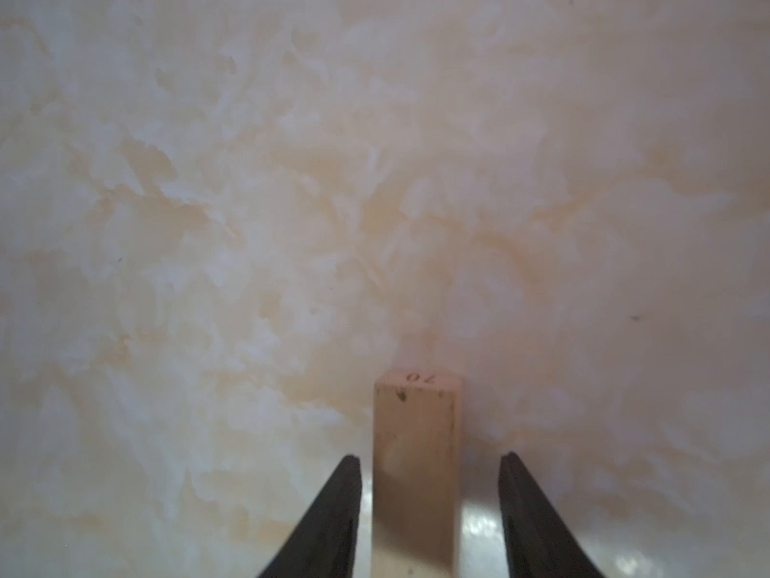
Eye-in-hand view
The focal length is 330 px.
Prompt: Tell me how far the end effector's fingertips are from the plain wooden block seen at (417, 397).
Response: Around 2.3 cm

